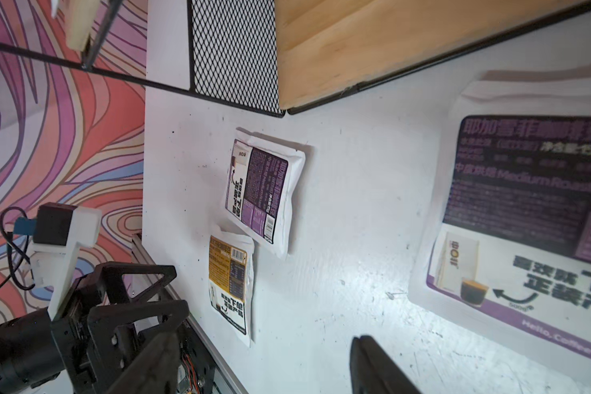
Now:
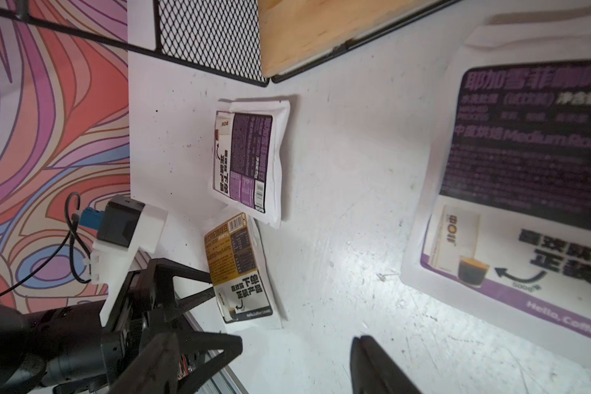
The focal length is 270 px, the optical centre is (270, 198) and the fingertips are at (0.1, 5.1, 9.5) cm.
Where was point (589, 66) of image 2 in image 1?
[566, 121]
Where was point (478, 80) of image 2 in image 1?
[475, 126]
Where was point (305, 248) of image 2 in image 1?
[317, 267]
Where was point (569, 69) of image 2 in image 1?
[550, 123]
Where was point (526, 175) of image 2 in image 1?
[517, 209]
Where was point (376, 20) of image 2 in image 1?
[385, 69]
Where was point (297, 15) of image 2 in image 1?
[313, 59]
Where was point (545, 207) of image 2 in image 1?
[534, 238]
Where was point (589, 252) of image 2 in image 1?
[573, 277]
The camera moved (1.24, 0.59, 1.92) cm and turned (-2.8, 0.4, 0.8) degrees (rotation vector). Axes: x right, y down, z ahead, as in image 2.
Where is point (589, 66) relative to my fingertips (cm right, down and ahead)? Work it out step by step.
In image 1: (566, 121)
Lens distortion: small
Without the rotation = (566, 121) rotated by (2.8, -0.4, -0.8) degrees = (565, 103)
Parallax in y = 103 - 66 = 37 px
Pixels from centre = 103 - 198 = -95 px
Depth = (focal length * move down - pixels from centre * move ahead) / parallax = (270 * 0.59 - (-95) * 1.92) / 37 = (159.3 - (-182.4)) / 37 = 341.7 / 37 = 9.2 cm
Right of the camera ≈ 10.9 cm
Down from the camera ≈ -4.2 cm
Offset = (right, down, depth) - fingertips = (10.9, -4.2, 9.2) - (0.1, 5.1, 9.5) = (10.8, -9.3, -0.3) cm
Is that point where the fingertips would close? no
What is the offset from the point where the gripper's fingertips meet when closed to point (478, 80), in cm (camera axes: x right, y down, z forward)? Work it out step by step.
In image 1: (475, 126)
Lens distortion: small
Without the rotation = (475, 126) rotated by (2.8, -0.4, -0.8) degrees = (474, 109)
Parallax in y = 109 - 80 = 29 px
Pixels from centre = 109 - 198 = -89 px
Depth = (focal length * move down - pixels from centre * move ahead) / parallax = (270 * 0.59 - (-89) * 1.92) / 29 = (159.3 - (-170.88)) / 29 = 330.18 / 29 = 11.4 cm
Right of the camera ≈ 8.9 cm
Down from the camera ≈ -4.7 cm
Offset = (right, down, depth) - fingertips = (8.9, -4.7, 11.4) - (0.1, 5.1, 9.5) = (8.8, -9.8, 1.9) cm
Is that point where the fingertips would close? no
